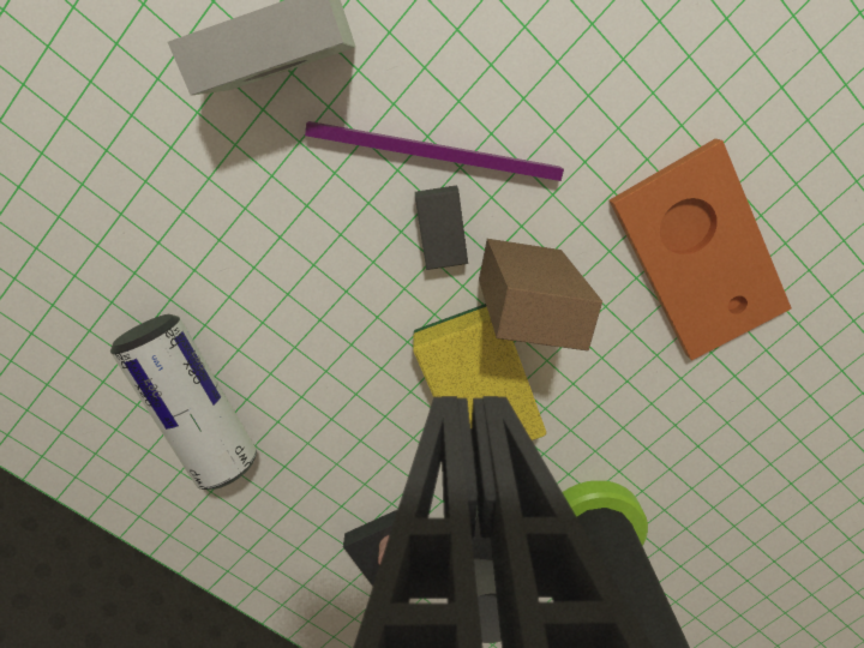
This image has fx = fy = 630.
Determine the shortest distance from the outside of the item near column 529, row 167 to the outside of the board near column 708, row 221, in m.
0.04 m
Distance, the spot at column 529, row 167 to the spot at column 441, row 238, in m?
0.08 m
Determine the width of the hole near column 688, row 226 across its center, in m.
0.04 m
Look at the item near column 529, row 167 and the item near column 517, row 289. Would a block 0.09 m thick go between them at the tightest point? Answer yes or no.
No
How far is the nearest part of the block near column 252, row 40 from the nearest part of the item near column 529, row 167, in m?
0.03 m
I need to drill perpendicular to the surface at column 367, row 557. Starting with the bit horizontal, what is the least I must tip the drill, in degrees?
90°
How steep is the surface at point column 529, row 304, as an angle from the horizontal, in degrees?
0°
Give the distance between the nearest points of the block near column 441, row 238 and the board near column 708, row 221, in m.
0.11 m
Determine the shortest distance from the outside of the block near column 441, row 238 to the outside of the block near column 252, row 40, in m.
0.10 m
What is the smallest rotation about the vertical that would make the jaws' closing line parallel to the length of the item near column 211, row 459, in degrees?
68°
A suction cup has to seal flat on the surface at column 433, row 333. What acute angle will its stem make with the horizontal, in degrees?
0°
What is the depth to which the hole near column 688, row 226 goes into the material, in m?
0.01 m
